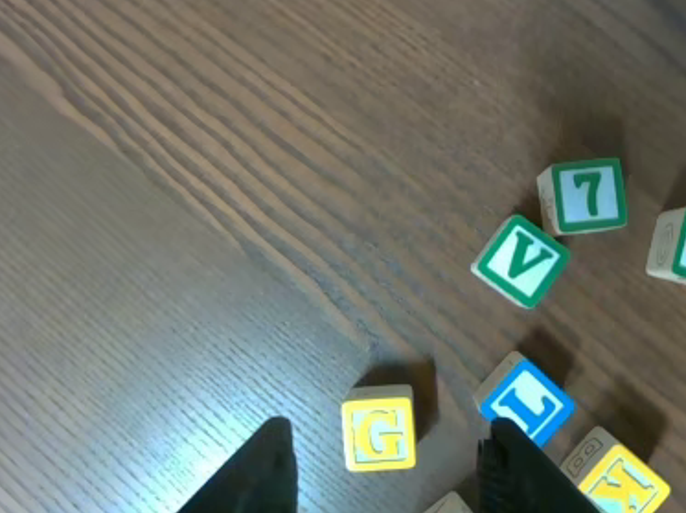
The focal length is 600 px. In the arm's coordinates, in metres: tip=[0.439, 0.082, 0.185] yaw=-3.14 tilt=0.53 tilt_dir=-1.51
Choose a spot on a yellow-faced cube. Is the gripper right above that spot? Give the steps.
Yellow-faced cube: pixel (376, 407)
Spot straight below the gripper: (393, 342)
Error right in the picture ≈ -0.007 m
Error up in the picture ≈ -0.025 m
Picture right, in the arm's axes = (cos(yaw), sin(yaw)) = (cos(-3.14), sin(-3.14)) = (-1.000, -0.002)
Picture up, in the arm's axes = (-sin(yaw), cos(yaw)) = (0.002, -1.000)
Move = error right × picture right + error up × picture up = -0.007 × (-1.000, -0.002) + (-0.025) × (0.002, -1.000) = (0.007, 0.025) m
Goal = tip + move = (0.439, 0.082) + (0.007, 0.025) = (0.446, 0.107) m
Length of the move = √(0.007² + 0.025²) = 0.026 m
Lined up (within 0.02 m)? 0.026 ≥ 0.02, so no
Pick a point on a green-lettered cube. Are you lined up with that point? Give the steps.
Green-lettered cube: pixel (523, 258)
Spot straight below the gripper: (393, 342)
Error right in the picture ≈ 0.055 m
Error up in the picture ≈ 0.039 m
Picture right, in the arm's axes = (cos(yaw), sin(yaw)) = (cos(-3.14), sin(-3.14)) = (-1.000, -0.002)
Picture up, in the arm's axes = (-sin(yaw), cos(yaw)) = (0.002, -1.000)
Move = error right × picture right + error up × picture up = 0.055 × (-1.000, -0.002) + 0.039 × (0.002, -1.000) = (-0.055, -0.039) m
Goal = tip + move = (0.439, 0.082) + (-0.055, -0.039) = (0.384, 0.043) m
Length of the move = √((-0.055)² + (-0.039)²) = 0.067 m
Lined up (within 0.02 m)? 0.067 ≥ 0.02, so no
